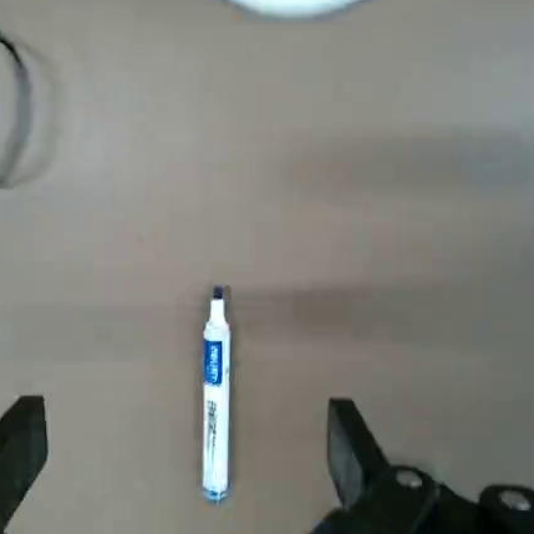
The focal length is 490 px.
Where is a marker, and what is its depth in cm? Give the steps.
Pixel: (213, 397)
Edges: (216, 286), (216, 502)
Apparent size = 502 - 286 = 216 px
Real size ≈ 14.3 cm
Distance = focal length * real size / apparent size = 490 * 14.3 / 216 = 32.4 cm
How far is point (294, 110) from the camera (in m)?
0.274
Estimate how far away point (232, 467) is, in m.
0.322
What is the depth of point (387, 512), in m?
0.085
